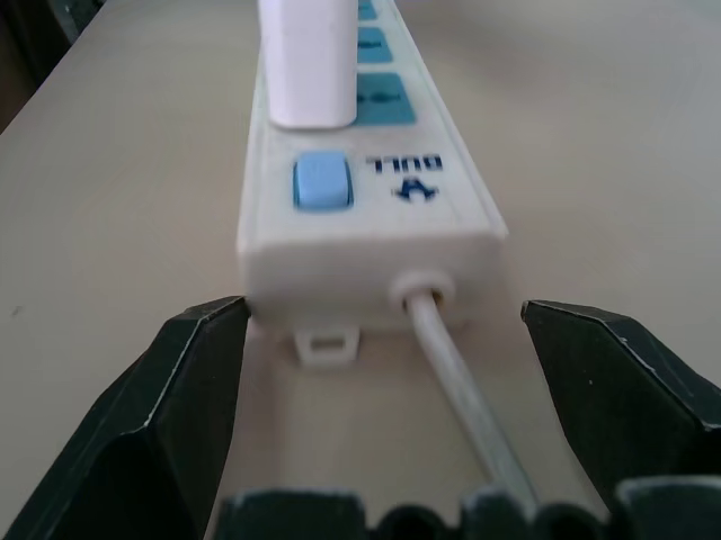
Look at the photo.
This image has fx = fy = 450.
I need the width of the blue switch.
0.5 inches
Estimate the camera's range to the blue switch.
3.8 inches
